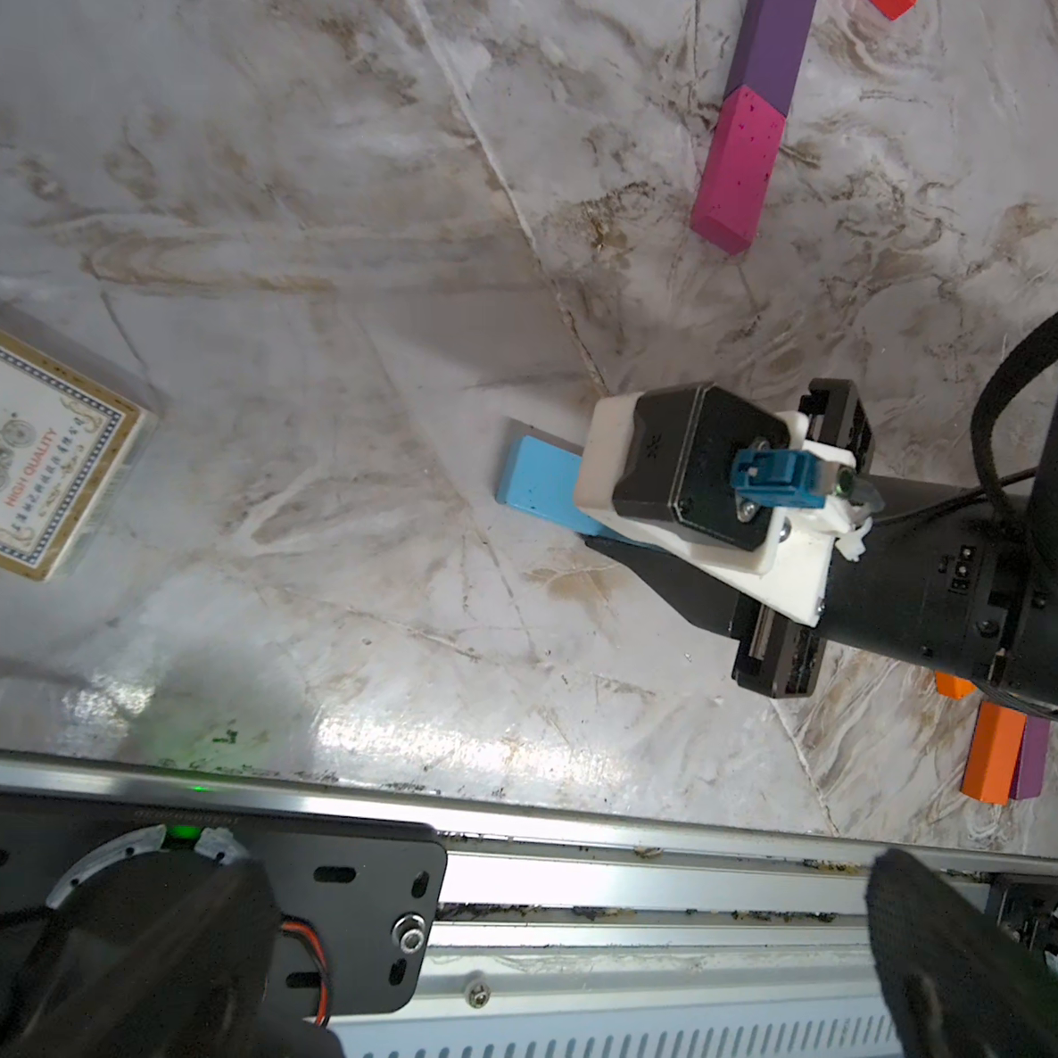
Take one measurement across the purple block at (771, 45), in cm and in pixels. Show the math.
Physical size: about 3.3 cm
Edges: (739, 37), (803, 53)
Apparent size = sqrt((803 - 739)^2 + (53 - 37)^2) = 66 px
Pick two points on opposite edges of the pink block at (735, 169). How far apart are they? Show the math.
Physical size: about 3.2 cm
Edges: (706, 161), (769, 178)
Apparent size = sqrt((769 - 706)^2 + (178 - 161)^2) = 65 px
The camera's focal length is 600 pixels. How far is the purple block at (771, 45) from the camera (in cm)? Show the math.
Distance = focal length * physical size / apparent size = 600 * 3.3 / 66 = 30.0 cm
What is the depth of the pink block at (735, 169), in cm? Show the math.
Distance = focal length * physical size / apparent size = 600 * 3.2 / 65 = 29.5 cm
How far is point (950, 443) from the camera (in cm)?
37.4
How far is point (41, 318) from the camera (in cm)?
19.2
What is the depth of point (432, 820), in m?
0.258
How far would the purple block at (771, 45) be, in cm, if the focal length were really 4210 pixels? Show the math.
Distance = focal length * physical size / apparent size = 4210 * 3.3 / 66 = 210.5 cm
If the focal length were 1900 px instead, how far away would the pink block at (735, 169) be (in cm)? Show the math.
Distance = focal length * physical size / apparent size = 1900 * 3.2 / 65 = 93.5 cm
